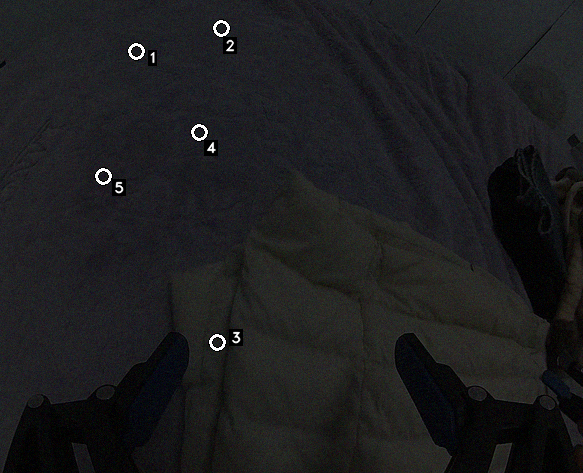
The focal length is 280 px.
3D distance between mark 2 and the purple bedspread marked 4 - 29.8 centimeters
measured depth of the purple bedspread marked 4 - 24.0 centimeters
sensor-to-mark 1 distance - 27.5 centimeters
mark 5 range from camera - 18.4 centimeters
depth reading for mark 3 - 14.4 centimeters
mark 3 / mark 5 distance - 16.2 centimeters
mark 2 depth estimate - 37.0 centimeters
